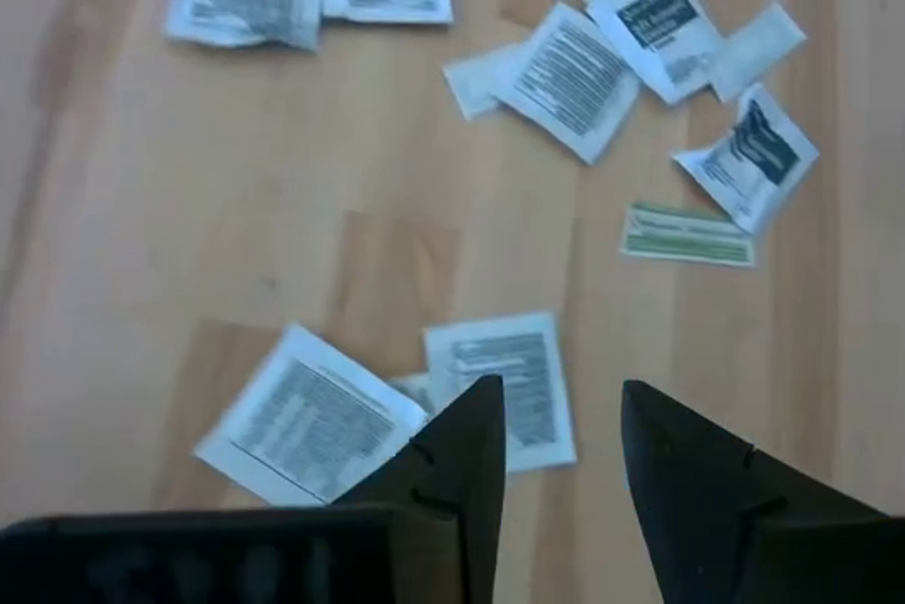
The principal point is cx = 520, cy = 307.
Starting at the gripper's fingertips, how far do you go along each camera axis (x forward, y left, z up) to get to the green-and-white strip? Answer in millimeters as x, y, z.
(116, -52, 49)
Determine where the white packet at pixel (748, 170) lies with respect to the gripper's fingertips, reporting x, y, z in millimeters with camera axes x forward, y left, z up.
(125, -89, 78)
